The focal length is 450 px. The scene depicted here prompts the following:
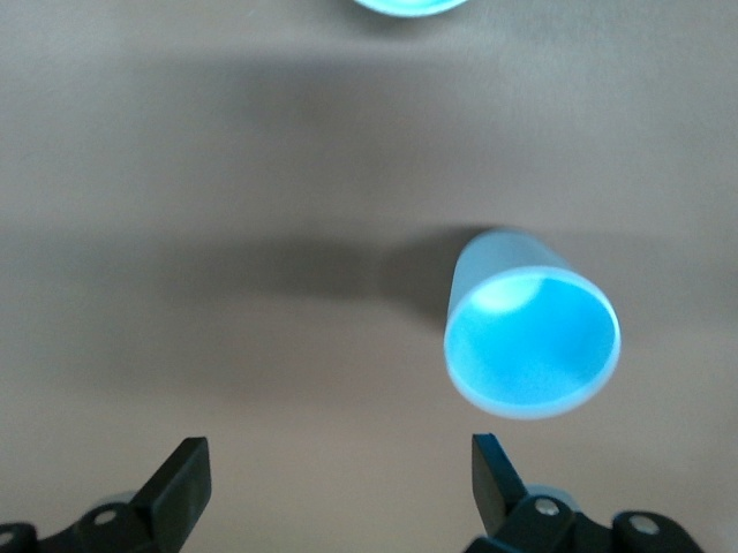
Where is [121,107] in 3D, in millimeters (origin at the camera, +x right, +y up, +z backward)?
(-144, 98, -254)

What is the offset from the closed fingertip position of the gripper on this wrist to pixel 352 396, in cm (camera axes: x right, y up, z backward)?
(-0.4, -2.7, -16.2)

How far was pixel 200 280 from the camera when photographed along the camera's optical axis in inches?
11.72

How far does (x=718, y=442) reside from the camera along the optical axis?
0.309 m

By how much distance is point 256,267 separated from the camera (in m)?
0.290

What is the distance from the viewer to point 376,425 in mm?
335

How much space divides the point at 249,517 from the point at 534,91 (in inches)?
15.89

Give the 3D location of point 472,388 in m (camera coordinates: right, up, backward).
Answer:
(0.051, -0.056, -0.226)

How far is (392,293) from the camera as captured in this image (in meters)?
0.287

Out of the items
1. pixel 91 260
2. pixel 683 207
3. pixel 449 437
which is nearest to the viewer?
pixel 683 207

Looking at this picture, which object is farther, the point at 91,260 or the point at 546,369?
the point at 91,260

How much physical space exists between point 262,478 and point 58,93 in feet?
1.025

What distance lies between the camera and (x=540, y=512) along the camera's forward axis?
10.1 centimetres

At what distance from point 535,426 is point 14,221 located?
15.15 inches

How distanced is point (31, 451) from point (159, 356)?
18.1cm

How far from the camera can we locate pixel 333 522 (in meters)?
0.388

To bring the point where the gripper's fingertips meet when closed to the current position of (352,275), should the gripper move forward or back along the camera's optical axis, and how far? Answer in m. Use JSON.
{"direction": "forward", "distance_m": 0.121}

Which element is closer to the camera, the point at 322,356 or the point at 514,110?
the point at 514,110

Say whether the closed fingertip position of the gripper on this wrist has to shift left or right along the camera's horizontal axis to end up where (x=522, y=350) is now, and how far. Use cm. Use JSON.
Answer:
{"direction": "right", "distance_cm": 9.8}

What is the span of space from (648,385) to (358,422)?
7.98 inches

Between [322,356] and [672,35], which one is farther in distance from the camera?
[322,356]

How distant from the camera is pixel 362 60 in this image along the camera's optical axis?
0.232m

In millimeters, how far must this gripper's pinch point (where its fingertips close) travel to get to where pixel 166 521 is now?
64

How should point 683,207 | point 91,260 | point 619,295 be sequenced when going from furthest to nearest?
1. point 91,260
2. point 619,295
3. point 683,207

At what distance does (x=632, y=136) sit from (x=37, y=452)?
1.683 feet

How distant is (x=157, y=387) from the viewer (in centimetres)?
34.3

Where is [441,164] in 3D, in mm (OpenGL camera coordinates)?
(39, 64, -249)
